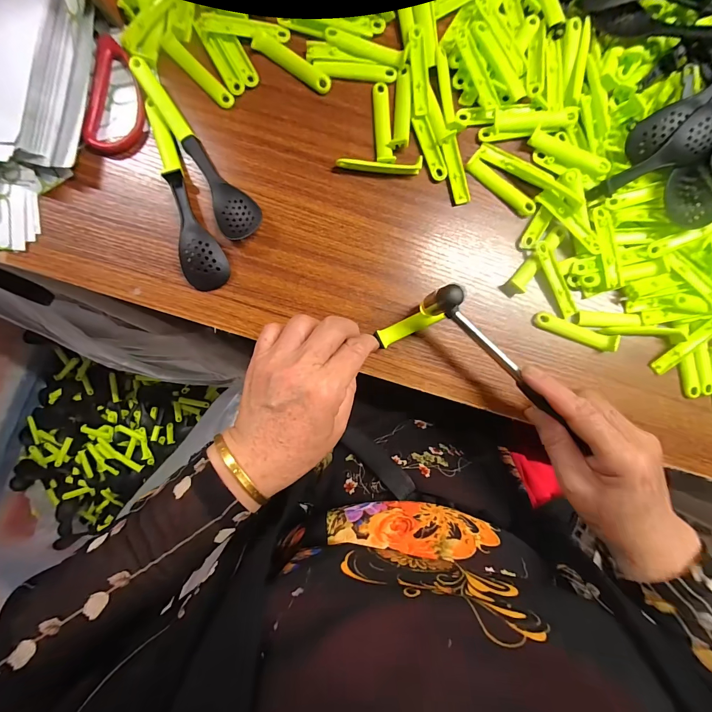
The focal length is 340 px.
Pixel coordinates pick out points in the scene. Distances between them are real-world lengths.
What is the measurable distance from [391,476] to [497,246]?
0.791 ft

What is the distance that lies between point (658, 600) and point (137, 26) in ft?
2.08

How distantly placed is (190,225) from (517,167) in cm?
30.3

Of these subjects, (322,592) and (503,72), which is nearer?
(322,592)

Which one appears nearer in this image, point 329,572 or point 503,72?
point 329,572

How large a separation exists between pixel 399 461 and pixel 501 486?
0.393 feet

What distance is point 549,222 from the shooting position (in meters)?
0.32

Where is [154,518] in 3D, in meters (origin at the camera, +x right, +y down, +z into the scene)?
(-0.143, 0.115, 0.238)

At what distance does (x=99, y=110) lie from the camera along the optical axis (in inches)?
12.01

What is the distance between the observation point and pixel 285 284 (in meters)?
0.32

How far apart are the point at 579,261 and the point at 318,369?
10.43 inches

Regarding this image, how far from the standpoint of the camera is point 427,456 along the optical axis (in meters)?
0.35

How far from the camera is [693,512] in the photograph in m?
0.70

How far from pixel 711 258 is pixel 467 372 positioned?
23.8 centimetres

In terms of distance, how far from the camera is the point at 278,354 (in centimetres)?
25.9

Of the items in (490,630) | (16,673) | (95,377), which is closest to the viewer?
(490,630)

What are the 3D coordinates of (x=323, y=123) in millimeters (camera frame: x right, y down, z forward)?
(-31, -216, 318)

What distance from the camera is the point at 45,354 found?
87.8cm

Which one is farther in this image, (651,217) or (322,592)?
(651,217)

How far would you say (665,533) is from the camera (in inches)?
9.98

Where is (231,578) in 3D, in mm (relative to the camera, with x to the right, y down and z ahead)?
(-85, 152, 230)

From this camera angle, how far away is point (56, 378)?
0.87 metres

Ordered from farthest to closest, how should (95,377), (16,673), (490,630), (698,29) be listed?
(95,377) → (698,29) → (16,673) → (490,630)
